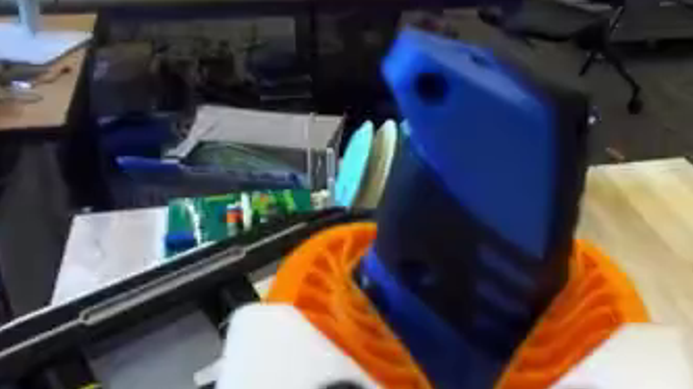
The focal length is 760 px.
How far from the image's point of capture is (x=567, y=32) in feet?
10.510

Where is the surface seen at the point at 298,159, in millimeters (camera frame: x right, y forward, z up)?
(-71, 1194, 54)

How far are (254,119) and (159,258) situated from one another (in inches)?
21.09

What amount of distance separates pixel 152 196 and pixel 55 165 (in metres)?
0.385

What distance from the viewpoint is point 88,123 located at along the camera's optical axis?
1611 mm

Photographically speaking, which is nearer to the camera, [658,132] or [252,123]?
[252,123]

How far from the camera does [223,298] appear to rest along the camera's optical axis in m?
0.297

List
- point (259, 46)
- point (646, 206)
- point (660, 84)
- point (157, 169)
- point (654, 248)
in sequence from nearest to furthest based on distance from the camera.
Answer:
point (654, 248) → point (646, 206) → point (157, 169) → point (259, 46) → point (660, 84)

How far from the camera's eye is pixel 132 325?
28.0 centimetres

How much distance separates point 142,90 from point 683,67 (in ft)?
9.125

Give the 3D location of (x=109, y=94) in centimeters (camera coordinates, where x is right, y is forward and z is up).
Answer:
(-76.8, 264.0, 32.8)

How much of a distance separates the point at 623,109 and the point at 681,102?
31.3cm

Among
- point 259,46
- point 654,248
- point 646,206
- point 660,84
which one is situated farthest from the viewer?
point 660,84

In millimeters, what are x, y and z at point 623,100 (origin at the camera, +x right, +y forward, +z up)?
(1322, 3510, 451)

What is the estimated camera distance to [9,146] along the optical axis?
4.366ft

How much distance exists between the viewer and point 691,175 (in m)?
0.946

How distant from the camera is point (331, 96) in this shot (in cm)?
294.6

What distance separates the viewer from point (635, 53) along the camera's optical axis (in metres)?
4.098

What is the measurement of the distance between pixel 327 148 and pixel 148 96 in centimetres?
160.7

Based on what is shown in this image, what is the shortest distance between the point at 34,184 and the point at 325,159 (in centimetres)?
54.2

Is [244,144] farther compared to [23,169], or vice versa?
[23,169]

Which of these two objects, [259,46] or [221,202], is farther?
[259,46]

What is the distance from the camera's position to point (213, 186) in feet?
3.828
